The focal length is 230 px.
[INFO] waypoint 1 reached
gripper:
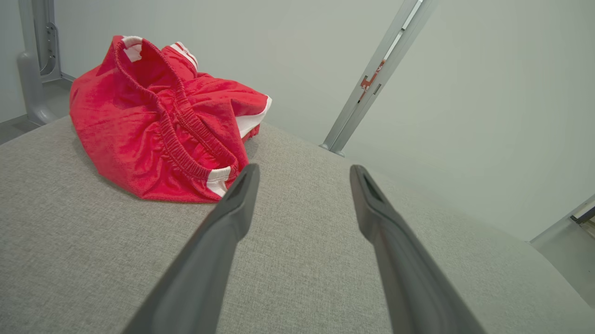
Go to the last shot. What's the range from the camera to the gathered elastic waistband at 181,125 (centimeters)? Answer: Around 24.1 cm.
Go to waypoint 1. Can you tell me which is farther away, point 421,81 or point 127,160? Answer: The farther one is point 421,81.
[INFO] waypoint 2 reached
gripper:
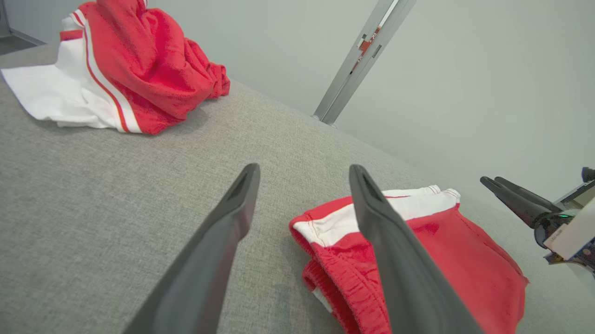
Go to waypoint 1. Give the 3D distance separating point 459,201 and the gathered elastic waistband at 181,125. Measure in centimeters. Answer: About 100.2 cm.
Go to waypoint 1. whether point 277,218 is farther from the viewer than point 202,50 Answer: no
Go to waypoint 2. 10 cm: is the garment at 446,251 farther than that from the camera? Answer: yes
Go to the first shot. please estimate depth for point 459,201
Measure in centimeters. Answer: Point 459,201 sits about 87.4 cm away.
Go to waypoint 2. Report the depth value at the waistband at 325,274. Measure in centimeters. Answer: 15.6 cm from the camera.
